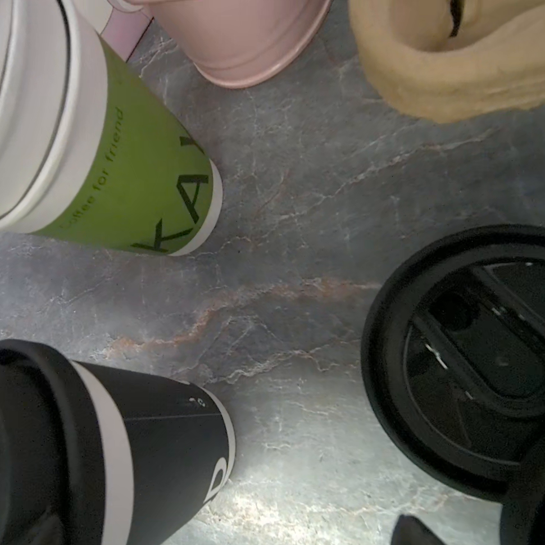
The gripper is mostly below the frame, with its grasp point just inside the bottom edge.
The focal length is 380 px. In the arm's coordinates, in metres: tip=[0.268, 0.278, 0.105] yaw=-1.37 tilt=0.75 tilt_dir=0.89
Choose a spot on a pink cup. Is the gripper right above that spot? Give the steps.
Pink cup: at (241, 37)
Spot straight below the gripper: (329, 459)
Gap right in the picture ≈ -0.029 m
Gap up in the picture ≈ 0.183 m
Picture right, in the arm's axes = (cos(yaw), sin(yaw)) = (cos(-1.37), sin(-1.37)) = (0.199, -0.980)
Picture up, in the arm's axes = (-sin(yaw), cos(yaw)) = (0.980, 0.199)
Move = gap right * picture right + gap up * picture up = -0.029 * (0.199, -0.980) + 0.183 * (0.980, 0.199) = (0.174, 0.065) m
New position = tip + move = (0.268, 0.278) + (0.174, 0.065) = (0.442, 0.343) m
Distance to move = sqrt(0.174^2 + 0.065^2) = 0.186 m
Lined up (within 0.02 m)? 0.186 >= 0.02, so no
